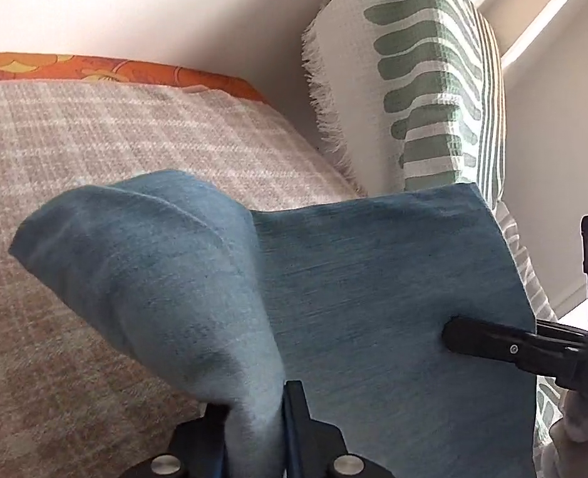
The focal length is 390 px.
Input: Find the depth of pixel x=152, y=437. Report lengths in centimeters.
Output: About 16.4 cm from the camera.
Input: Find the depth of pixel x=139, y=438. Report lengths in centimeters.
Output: About 16.0 cm from the camera.
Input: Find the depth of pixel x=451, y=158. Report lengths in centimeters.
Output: About 50.9 cm from the camera.
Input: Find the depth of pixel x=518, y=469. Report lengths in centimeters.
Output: About 18.7 cm from the camera.
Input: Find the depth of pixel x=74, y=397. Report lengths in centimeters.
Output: About 15.4 cm from the camera.
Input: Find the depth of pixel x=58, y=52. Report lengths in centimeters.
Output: About 38.6 cm from the camera.
